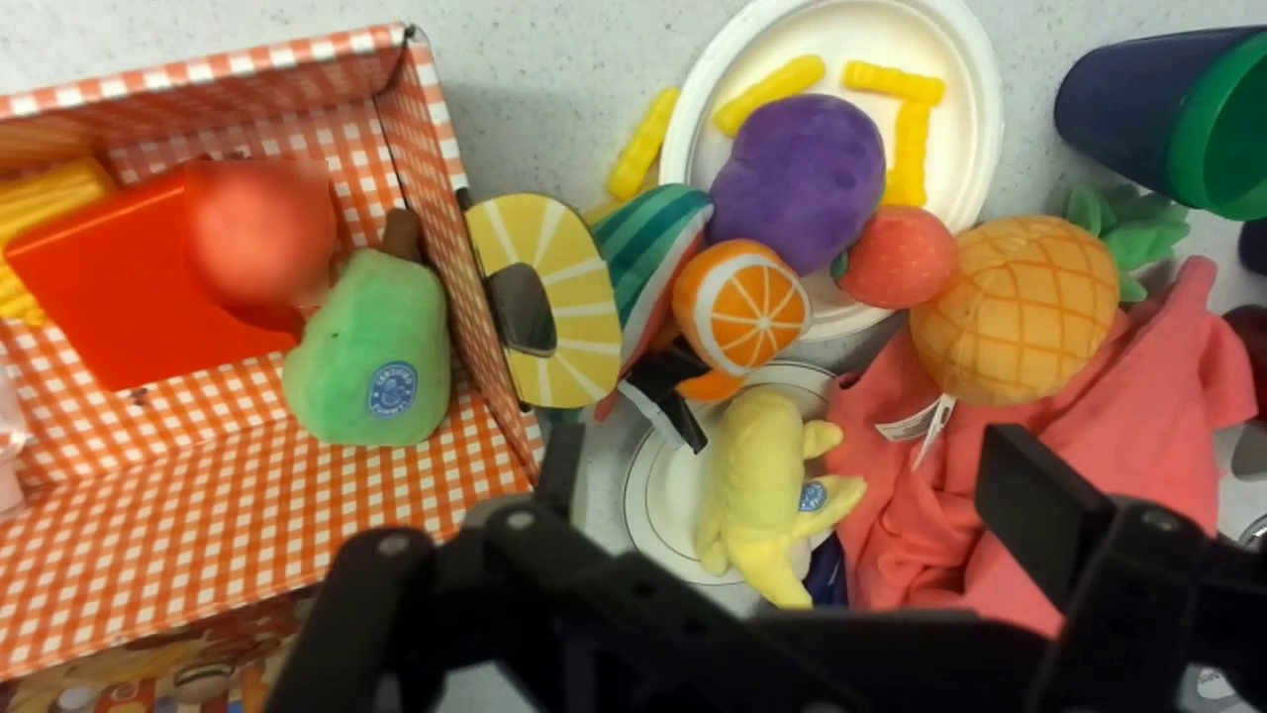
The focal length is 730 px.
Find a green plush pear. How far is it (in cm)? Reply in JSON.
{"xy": [371, 332], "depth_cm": 28.0}
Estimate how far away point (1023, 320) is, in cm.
32.7
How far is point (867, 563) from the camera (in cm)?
43.6
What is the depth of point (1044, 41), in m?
0.363
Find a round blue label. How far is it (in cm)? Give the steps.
Position in the image: (393, 389)
Edge pixels: (388, 418), (398, 361)
Apparent size = √((398 - 388)² + (418 - 361)²) = 58 px
True size ≈ 2.4 cm
Depth = focal length × true size / apparent size = 730 × 2.4 / 58 = 30.2 cm
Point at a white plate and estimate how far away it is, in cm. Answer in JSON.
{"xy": [841, 35], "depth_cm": 32.8}
